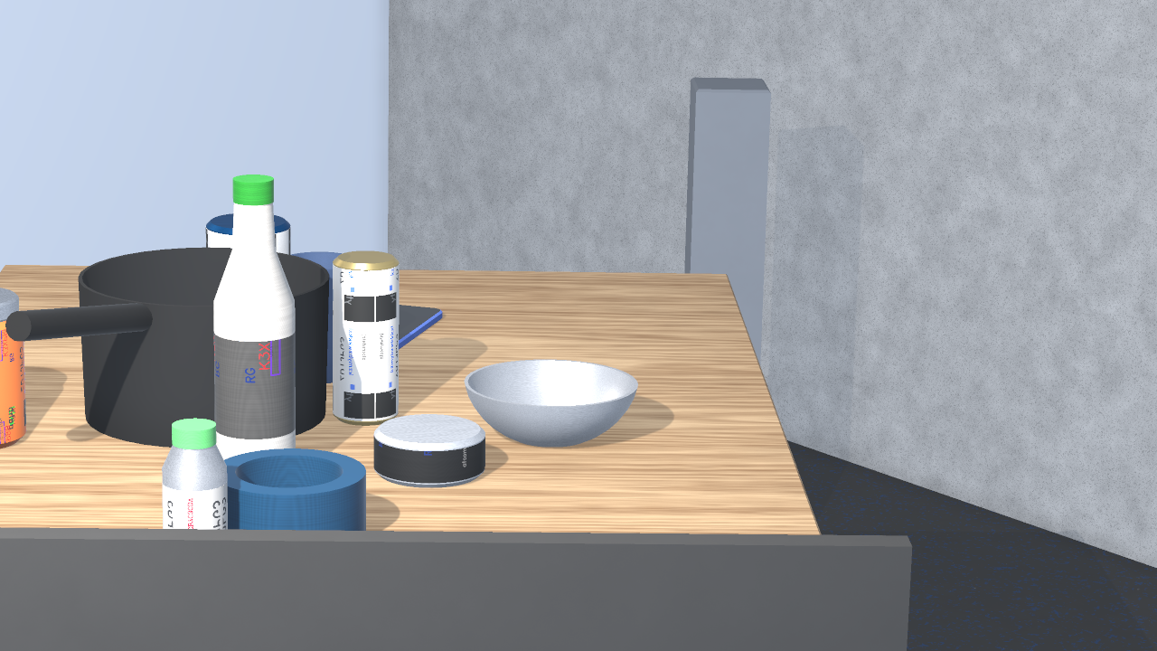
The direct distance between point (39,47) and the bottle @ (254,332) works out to 3.8 m.
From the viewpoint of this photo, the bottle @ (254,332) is 2.1 m away.
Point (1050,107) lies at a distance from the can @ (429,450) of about 2.9 m.
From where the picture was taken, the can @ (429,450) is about 2.1 m away.
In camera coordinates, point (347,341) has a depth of 2.3 m.
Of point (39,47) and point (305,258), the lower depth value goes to point (305,258).
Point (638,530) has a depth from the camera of 2.0 m.
